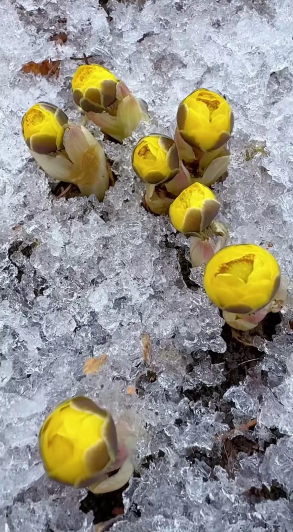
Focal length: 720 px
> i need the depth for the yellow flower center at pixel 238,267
Approximately 25.8 cm.
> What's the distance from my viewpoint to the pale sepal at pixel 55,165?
Estimated at 32.0 cm.
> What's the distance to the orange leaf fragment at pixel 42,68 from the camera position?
37.5 cm.
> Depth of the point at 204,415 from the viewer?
Maybe 30.3 cm.
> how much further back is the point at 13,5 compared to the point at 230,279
The point at 13,5 is farther by 13.5 cm.
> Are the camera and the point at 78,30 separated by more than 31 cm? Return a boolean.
True
